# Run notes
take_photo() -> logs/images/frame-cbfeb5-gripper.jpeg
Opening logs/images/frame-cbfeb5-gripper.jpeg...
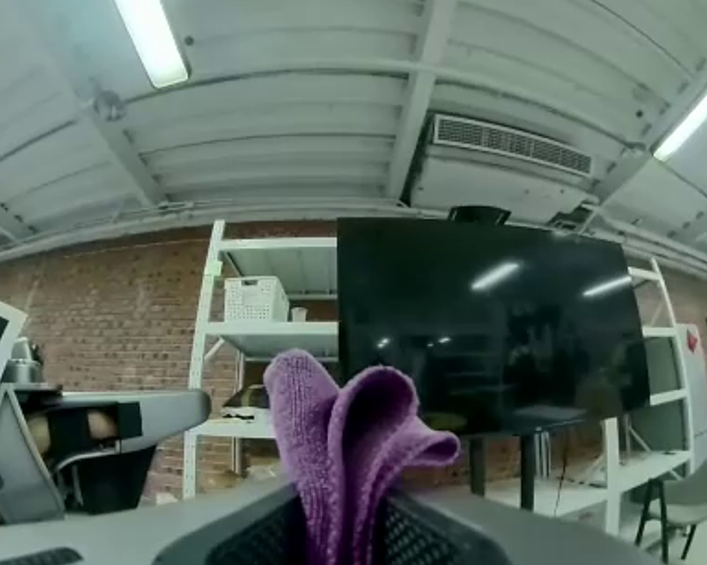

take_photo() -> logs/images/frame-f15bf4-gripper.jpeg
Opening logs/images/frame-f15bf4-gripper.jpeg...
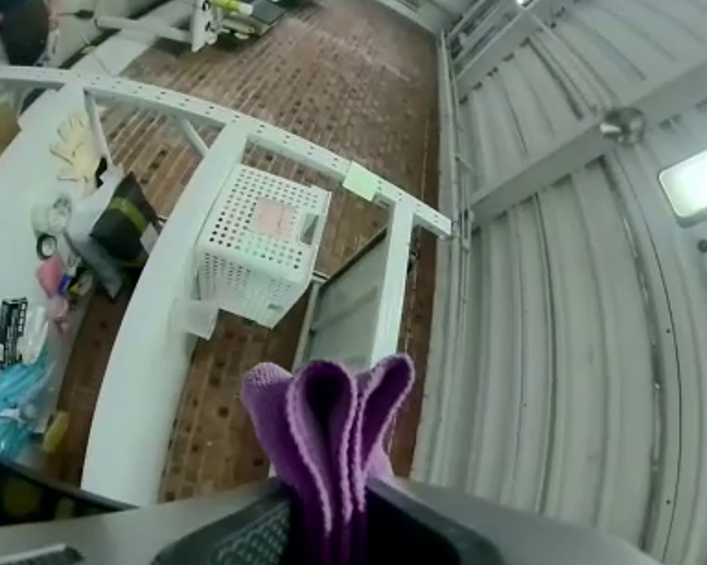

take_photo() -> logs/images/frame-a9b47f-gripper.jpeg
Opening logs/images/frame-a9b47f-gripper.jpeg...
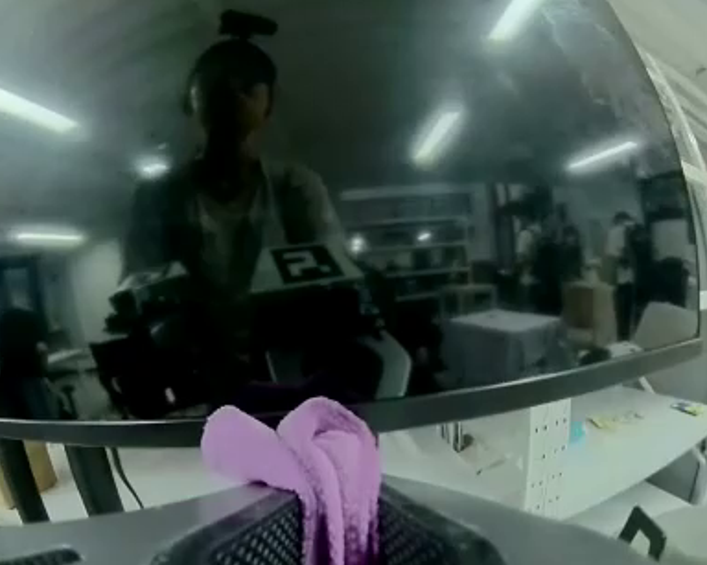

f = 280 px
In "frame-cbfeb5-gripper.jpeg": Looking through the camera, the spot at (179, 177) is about 2.09 metres away.
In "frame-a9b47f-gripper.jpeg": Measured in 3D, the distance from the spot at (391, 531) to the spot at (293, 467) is 0.04 metres.
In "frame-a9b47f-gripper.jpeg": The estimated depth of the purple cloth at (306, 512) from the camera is 0.07 metres.
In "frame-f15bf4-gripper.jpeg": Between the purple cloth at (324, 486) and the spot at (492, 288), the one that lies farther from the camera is the spot at (492, 288).
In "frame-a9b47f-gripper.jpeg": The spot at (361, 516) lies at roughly 0.07 metres from the camera.
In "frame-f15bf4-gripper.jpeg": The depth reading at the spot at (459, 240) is 1.69 metres.
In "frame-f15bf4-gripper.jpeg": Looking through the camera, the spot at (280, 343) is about 1.08 metres away.
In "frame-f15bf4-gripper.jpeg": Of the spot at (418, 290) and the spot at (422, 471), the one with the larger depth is the spot at (418, 290).
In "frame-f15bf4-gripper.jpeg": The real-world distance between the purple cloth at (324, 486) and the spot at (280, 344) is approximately 1.06 metres.
